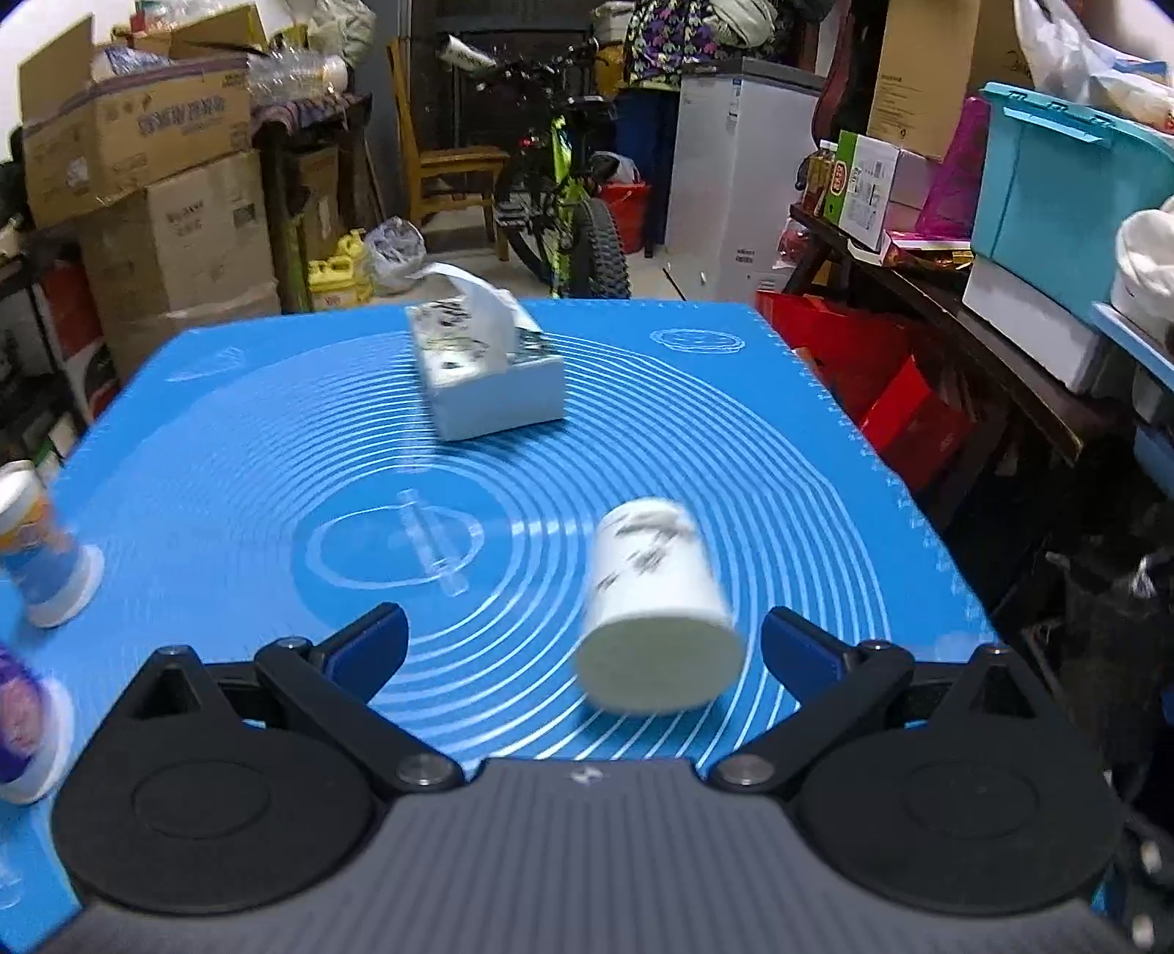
I'd like the real length of the white cup at (658, 647), please. [mm] A rough figure will do.
Answer:
94 millimetres.
distance camera the bicycle at (560, 230)
[mm] A rough figure will do.
Answer:
998 millimetres.
Estimate the camera's range to the white cup at (658, 647). [mm] A rough figure will do.
Answer:
198 millimetres.
